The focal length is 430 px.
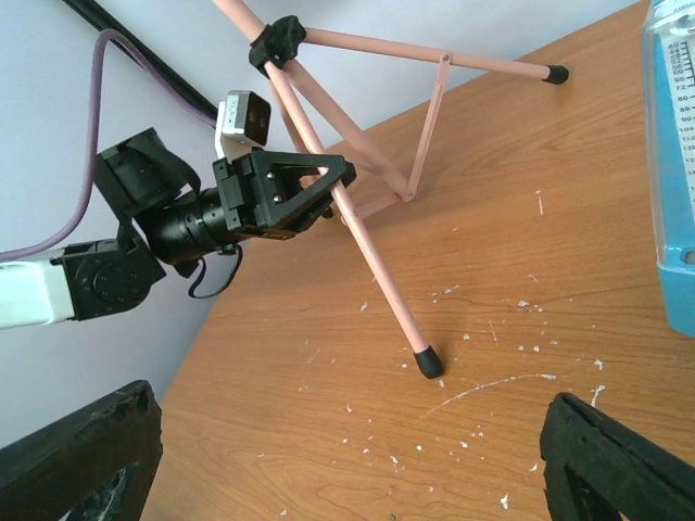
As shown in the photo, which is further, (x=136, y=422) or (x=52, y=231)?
(x=52, y=231)

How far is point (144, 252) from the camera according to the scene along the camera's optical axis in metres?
0.378

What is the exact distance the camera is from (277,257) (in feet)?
2.423

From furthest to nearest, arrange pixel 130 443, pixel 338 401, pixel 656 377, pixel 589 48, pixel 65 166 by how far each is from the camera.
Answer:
pixel 65 166 > pixel 589 48 > pixel 338 401 > pixel 656 377 > pixel 130 443

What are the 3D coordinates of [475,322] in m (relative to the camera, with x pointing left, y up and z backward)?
(-0.114, -0.057, -0.378)

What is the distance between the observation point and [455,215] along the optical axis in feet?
1.567

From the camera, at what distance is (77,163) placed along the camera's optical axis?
0.767 metres

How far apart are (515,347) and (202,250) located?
0.949ft

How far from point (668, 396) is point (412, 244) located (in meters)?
0.293

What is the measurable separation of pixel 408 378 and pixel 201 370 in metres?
0.430

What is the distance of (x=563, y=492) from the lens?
9.0cm

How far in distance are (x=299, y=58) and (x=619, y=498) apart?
762 mm

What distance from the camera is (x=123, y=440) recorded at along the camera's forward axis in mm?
75

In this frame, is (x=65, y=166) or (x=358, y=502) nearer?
(x=358, y=502)

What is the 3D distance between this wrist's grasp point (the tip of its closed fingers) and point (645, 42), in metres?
0.175

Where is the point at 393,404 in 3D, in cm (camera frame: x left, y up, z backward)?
(-4.2, -13.3, -38.8)

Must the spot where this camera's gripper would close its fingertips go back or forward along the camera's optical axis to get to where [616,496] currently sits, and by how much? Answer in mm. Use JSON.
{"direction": "back", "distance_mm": 20}

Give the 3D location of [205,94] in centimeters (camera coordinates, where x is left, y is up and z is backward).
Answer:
(30.0, 34.7, -89.5)

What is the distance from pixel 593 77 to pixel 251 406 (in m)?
0.550

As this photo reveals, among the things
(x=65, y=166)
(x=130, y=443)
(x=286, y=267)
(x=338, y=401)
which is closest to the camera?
(x=130, y=443)

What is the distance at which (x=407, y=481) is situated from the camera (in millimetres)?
336

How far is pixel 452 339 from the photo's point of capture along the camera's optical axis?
0.385 metres

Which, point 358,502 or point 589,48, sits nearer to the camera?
point 358,502

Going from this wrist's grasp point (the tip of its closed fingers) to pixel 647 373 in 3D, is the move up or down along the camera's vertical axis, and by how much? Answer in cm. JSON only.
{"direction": "down", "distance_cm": 4.0}

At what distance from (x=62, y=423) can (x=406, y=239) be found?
1.522 feet

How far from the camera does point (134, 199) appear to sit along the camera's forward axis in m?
0.373

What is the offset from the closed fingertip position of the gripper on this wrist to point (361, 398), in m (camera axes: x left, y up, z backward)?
(-0.012, -0.106, -0.324)
